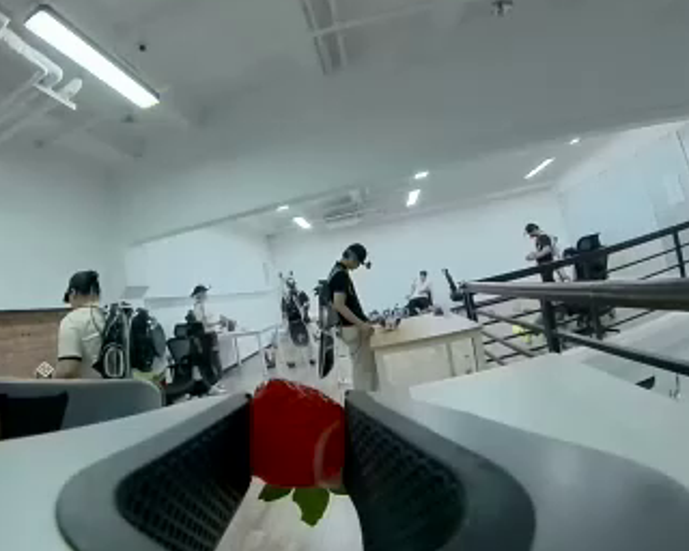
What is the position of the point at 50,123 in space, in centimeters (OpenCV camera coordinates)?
(-267.9, -133.9, 206.3)

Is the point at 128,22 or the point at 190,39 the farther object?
the point at 190,39

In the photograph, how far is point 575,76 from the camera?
7.509ft

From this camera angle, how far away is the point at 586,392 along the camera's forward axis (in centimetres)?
82.0

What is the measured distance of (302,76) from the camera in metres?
2.529

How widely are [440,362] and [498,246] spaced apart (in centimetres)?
292.7

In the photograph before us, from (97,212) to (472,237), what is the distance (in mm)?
5258

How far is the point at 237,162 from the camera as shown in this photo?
261.3 cm

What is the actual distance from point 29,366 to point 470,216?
594.5 cm

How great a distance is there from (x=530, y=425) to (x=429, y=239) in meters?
4.669

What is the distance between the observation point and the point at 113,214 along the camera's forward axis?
292.5 cm

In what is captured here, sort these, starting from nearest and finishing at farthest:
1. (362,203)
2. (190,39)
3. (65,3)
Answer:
(65,3) < (190,39) < (362,203)

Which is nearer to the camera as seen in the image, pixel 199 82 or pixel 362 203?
pixel 199 82

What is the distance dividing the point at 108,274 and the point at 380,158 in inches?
114.16

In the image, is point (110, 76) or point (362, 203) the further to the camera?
point (362, 203)

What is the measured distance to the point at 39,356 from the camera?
2.034m

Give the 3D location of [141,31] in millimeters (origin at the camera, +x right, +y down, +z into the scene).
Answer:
(-1416, -1714, 1637)

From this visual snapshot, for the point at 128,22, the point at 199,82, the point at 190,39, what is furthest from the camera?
the point at 199,82

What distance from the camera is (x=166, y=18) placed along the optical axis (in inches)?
63.67

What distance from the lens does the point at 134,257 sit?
10.451 ft

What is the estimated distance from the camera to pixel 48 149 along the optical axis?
2.221 meters

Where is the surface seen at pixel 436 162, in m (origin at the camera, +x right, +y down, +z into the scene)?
(0.753, -0.897, 2.496)

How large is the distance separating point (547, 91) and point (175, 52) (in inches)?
123.54
